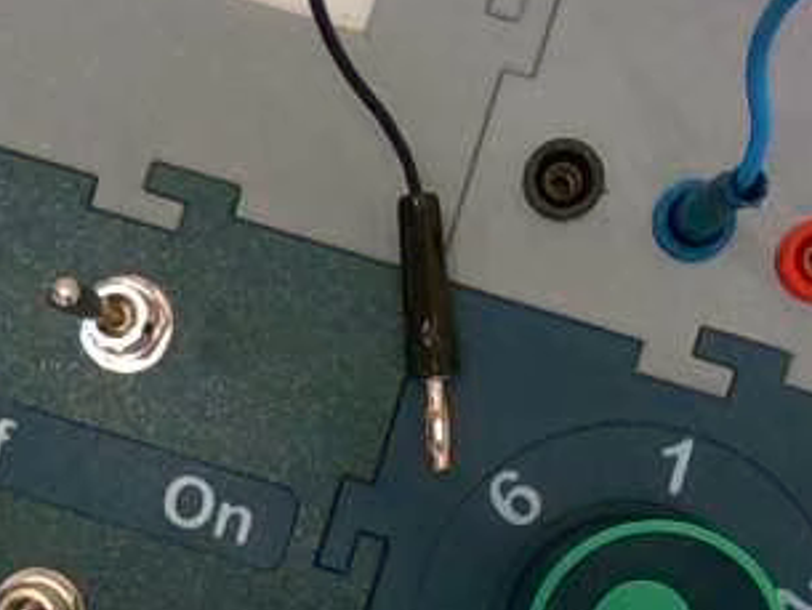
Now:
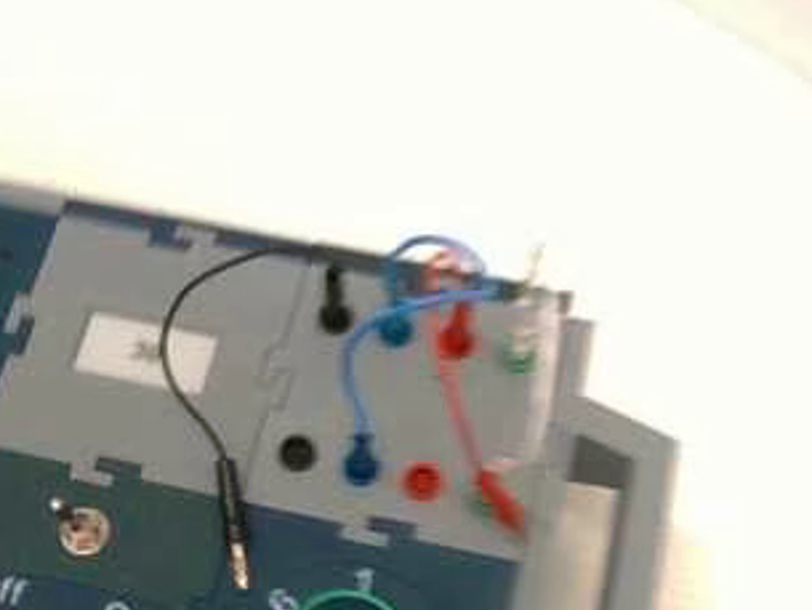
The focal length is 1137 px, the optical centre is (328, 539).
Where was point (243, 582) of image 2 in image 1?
[441, 455]
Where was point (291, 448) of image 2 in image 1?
[550, 169]
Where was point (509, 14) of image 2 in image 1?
out of view
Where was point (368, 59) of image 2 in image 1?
out of view
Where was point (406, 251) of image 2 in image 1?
out of view
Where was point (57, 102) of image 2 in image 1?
out of view
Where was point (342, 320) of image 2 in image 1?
out of view
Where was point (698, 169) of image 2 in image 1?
out of view
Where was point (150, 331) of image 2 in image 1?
out of view
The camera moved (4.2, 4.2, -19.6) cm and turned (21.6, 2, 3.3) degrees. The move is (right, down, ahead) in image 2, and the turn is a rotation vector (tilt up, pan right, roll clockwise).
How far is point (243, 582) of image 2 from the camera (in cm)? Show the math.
In image 1: (441, 455)
Lens distortion: small
With the camera's turn undone = (441, 455) rotated by (-21.6, -2, -3.3) degrees = (412, 889)
Parallax in y = 889 - 582 = 307 px
Pixels from centre = 889 - 539 = 350 px
Depth = (focal length * move down - pixels from centre * move ahead) / parallax = (1137 * 4.2 - 350 * (-19.6)) / 307 = (4775.4 - (-6860)) / 307 = 11635.4 / 307 = 37.9 cm
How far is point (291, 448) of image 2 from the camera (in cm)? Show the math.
In image 1: (550, 169)
Lens distortion: small
With the camera's turn undone = (550, 169) rotated by (-21.6, -2, -3.3) degrees = (490, 600)
Parallax in x = 490 - 291 = 199 px
Pixels from centre = 490 - 328 = 162 px
Depth = (focal length * move right - pixels from centre * move ahead) / parallax = (1137 * 4.2 - 162 * (-19.6)) / 199 = (4775.4 - (-3175.2)) / 199 = 7950.6 / 199 = 40.0 cm
